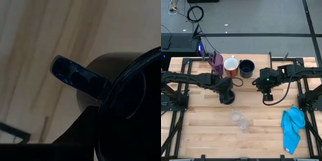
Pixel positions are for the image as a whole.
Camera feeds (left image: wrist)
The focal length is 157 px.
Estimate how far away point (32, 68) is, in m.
0.231
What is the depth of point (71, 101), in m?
0.227
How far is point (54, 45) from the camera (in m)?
0.228
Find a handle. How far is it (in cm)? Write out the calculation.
Position in the image: (75, 79)
Edge pixels: (75, 87), (85, 68)
Size in the image = √((85 - 75)² + (87 - 68)²) = 21 px
Physical size ≈ 1.4 cm
Distance = focal length × physical size / size in the image = 157 × 1.4 / 21 = 10.5 cm
